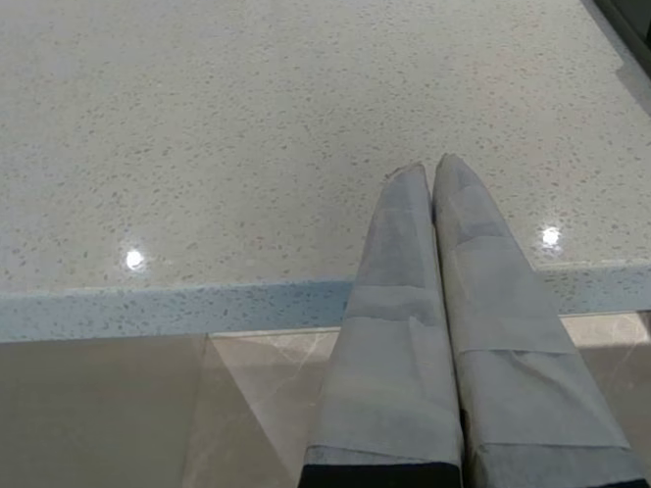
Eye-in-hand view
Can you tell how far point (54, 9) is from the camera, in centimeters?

56.3

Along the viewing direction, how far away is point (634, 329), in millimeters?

1310

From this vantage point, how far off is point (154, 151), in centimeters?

40.3

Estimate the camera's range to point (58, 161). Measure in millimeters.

405

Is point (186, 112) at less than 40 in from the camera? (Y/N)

Y

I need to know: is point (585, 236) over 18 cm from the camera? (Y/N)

Y

